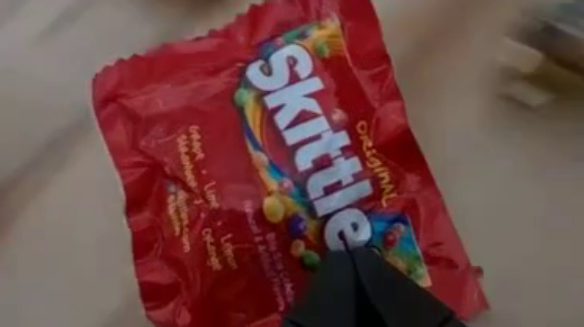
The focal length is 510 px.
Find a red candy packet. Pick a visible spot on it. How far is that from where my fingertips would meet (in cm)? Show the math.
Where the fingertips would meet: at (346, 277), depth ≈ 11.0 cm
Red candy packet: at (273, 168), depth ≈ 9.6 cm
Forward = object depth - fingertip depth = 9.6 - 11.0 = -1.4 cm
Right of the fingertips ≈ -1.5 cm
Down from the fingertips ≈ -2.3 cm
Distance = √(forward² + right² + down²) = √((-1.4)² + (-1.5)² + (-2.3)²) = 3.1 cm
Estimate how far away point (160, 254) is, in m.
0.096
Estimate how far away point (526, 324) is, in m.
0.085
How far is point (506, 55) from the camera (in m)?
0.104
